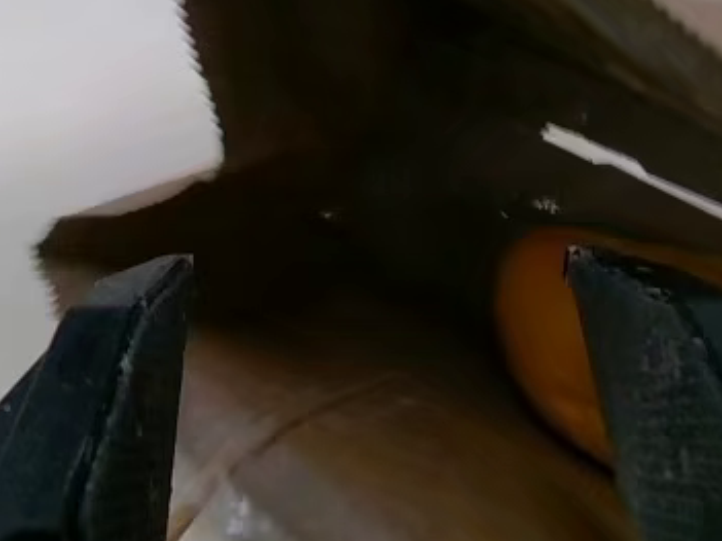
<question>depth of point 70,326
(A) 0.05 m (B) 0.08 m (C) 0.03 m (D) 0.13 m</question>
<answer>(B)</answer>
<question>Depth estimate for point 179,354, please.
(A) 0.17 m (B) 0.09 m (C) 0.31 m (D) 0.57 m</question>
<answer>(B)</answer>
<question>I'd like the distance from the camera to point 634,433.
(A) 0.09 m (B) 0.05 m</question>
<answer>(A)</answer>
